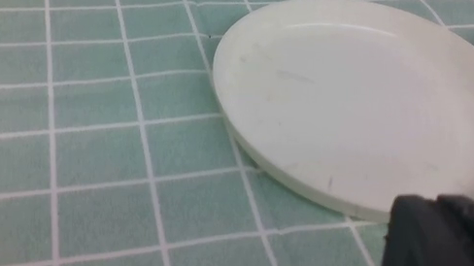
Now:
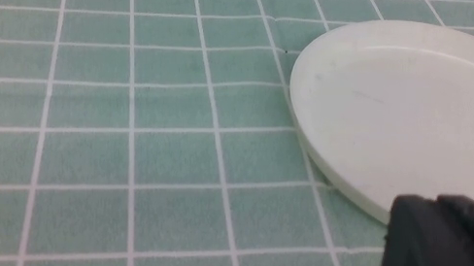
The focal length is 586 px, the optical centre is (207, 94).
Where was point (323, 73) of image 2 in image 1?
[248, 55]
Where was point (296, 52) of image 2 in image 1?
[219, 37]
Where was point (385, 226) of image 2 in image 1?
[313, 204]
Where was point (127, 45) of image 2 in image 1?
[44, 42]
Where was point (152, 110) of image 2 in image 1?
[72, 108]
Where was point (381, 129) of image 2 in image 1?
[306, 107]
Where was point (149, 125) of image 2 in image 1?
[70, 125]
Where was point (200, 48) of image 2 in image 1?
[121, 39]
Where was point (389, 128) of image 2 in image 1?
[315, 105]
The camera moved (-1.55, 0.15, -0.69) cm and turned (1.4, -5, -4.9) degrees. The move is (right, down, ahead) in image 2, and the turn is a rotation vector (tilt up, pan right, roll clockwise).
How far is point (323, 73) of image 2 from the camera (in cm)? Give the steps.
Same point in image 1: (248, 55)
Lens distortion: small
With the camera's turn undone = (248, 55) rotated by (-1.4, 5, 4.9) degrees = (302, 75)
Shift in x = 302 - 323 = -21 px
Pixels from centre = 302 - 207 = 95 px
Depth = (focal length * move right - pixels from centre * move ahead) / shift = (586 * (-1.55) - 95 * (-0.69)) / (-21) = (-908.3 - (-65.55)) / (-21) = -842.75 / (-21) = 40.1 cm
